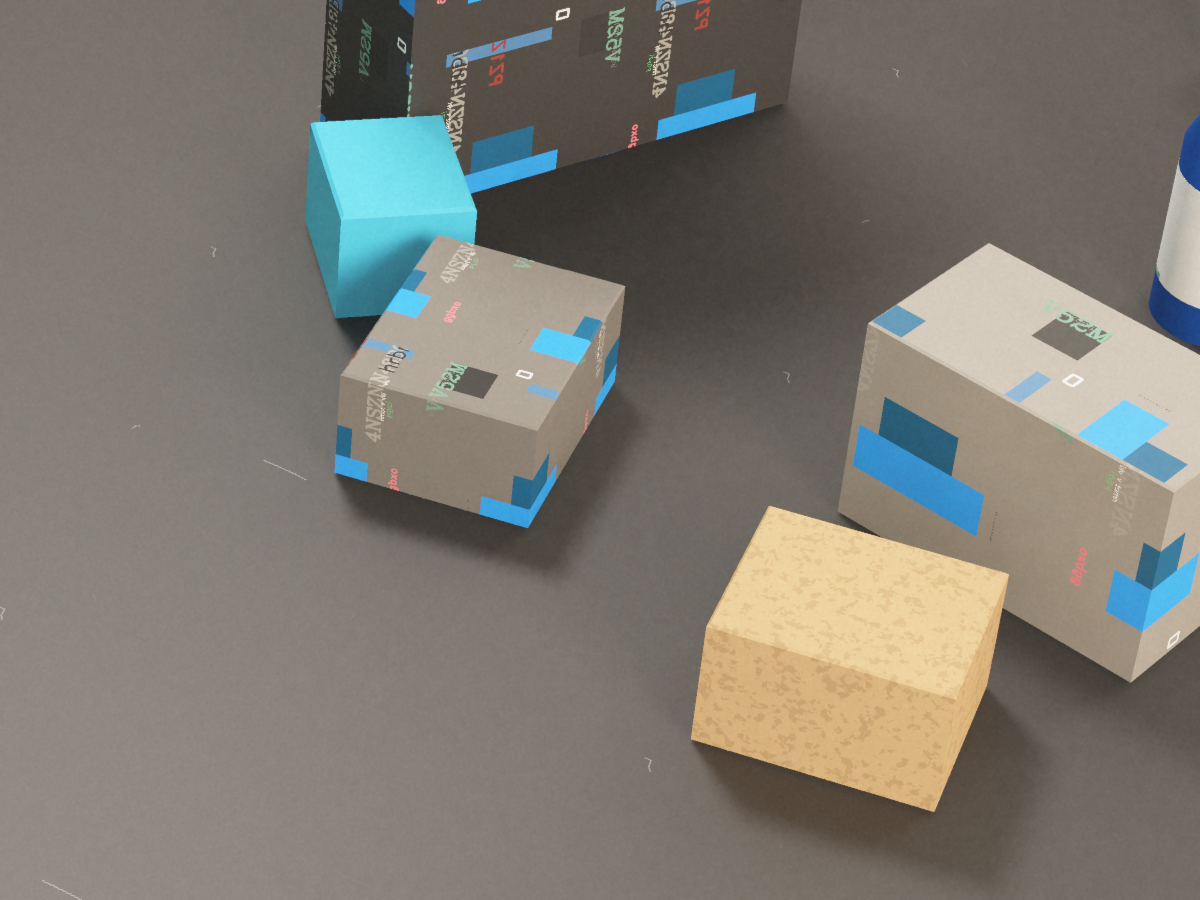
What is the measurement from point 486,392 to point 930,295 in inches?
5.57

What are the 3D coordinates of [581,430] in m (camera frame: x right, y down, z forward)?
(-0.006, -0.006, 1.266)

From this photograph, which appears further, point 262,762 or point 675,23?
point 675,23

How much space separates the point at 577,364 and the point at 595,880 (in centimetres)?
19.5

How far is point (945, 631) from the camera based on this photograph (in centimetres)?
113.8

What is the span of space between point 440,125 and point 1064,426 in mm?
271

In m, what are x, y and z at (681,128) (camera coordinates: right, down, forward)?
(0.029, -0.116, 1.415)

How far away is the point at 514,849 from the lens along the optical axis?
1116 mm

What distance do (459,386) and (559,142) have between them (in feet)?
0.622

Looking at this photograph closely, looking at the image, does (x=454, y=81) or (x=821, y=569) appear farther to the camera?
(x=454, y=81)

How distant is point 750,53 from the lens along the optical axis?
55.62 inches

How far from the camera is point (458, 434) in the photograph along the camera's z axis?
1.218m

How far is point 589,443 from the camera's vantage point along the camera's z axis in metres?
1.268

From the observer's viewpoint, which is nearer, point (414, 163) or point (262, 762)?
point (262, 762)

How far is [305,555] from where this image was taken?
1.211 m

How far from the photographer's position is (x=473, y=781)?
1.137 meters

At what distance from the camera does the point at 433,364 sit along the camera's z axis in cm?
122.7

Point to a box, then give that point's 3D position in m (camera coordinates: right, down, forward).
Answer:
(1037, 453), at (0.132, 0.001, 1.181)
